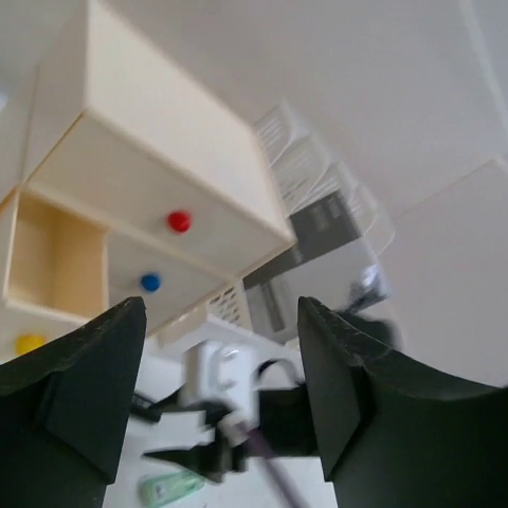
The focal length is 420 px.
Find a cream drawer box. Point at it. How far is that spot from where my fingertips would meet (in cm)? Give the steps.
Where the fingertips would meet: pixel (218, 305), depth ≈ 14.9 cm
Cream drawer box: pixel (133, 145), depth ≈ 27.6 cm
Ahead = object depth - fingertip depth = 27.6 - 14.9 = 12.7 cm
Right of the fingertips ≈ -6.2 cm
Down from the fingertips ≈ -9.3 cm
Total distance = √(ahead² + right² + down²) = √(12.7² + (-6.2)² + (-9.3)²) = 16.9 cm
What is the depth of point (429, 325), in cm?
89.9
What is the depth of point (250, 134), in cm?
47.7
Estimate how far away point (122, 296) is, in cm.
41.9
